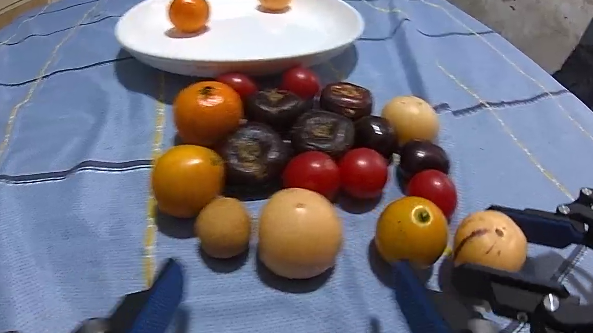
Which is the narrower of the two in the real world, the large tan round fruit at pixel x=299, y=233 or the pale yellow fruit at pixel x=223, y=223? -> The pale yellow fruit.
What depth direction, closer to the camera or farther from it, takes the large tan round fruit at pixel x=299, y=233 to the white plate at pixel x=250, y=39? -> Farther.
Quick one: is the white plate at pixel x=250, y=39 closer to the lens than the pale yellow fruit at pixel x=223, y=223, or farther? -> Farther.
